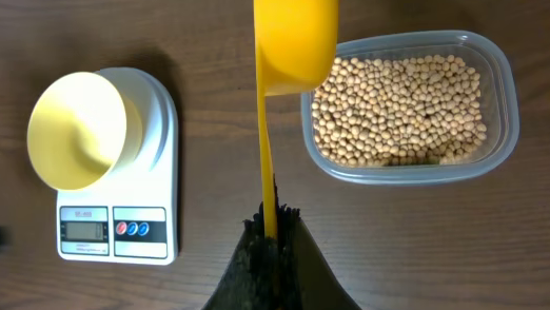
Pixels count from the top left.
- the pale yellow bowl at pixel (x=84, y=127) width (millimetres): 122
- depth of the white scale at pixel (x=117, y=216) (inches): 15.0
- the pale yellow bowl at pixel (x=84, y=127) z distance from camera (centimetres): 38.0
